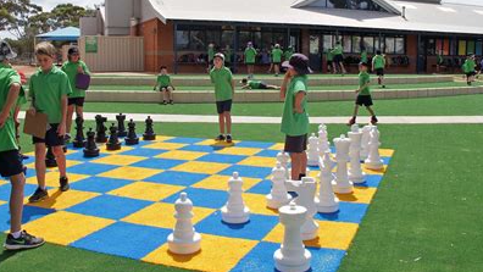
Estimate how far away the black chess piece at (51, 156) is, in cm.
748.0
